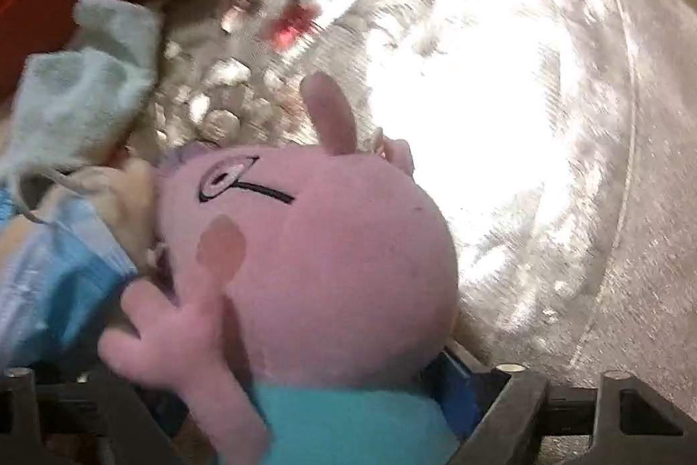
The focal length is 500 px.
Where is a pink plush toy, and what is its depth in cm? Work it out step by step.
Position in the image: (316, 272)
Endpoints: (205, 431), (418, 187)
Apparent size = √((418 − 205)² + (431 − 187)²) = 324 px
Actual size ≈ 6.6 cm
Depth = focal length × actual size / apparent size = 500 × 6.6 / 324 = 10.2 cm
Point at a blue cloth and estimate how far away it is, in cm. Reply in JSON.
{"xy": [78, 97], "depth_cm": 25.3}
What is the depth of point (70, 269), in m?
0.158
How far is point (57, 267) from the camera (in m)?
0.158
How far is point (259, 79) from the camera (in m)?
0.233
